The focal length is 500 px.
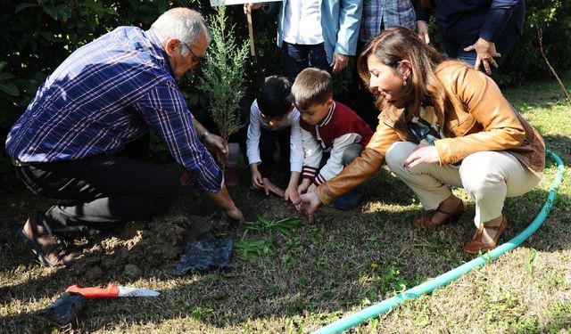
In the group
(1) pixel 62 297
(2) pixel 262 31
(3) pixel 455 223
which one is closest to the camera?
(1) pixel 62 297

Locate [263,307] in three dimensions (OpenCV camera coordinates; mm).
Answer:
(-116, 748, 2674)

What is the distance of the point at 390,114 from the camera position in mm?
3240

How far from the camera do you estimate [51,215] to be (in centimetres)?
318

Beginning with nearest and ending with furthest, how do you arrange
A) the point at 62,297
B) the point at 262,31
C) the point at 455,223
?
1. the point at 62,297
2. the point at 455,223
3. the point at 262,31

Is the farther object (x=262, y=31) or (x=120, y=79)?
(x=262, y=31)

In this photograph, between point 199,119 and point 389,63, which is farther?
point 199,119

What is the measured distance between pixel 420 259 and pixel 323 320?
828mm

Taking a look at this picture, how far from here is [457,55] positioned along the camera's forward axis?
3.89 m

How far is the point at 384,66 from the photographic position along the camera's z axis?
2848 millimetres

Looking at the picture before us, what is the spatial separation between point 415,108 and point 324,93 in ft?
2.54

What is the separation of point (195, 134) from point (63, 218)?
1.01 metres

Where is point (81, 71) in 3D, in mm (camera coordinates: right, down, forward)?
(-1153, -540, 2852)

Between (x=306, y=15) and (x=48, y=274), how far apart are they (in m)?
2.58

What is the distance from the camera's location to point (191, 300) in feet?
8.99

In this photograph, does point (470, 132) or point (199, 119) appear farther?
point (199, 119)

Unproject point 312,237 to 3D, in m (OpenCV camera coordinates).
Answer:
(0.18, 0.47, 3.35)

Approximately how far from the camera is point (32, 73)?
147 inches

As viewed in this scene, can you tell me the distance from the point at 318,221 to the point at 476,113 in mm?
1332

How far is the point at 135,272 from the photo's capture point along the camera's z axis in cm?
296

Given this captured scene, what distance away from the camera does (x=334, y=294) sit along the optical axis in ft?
9.11

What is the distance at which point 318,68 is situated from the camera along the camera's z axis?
13.4 feet

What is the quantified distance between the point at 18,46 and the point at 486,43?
3.27 meters
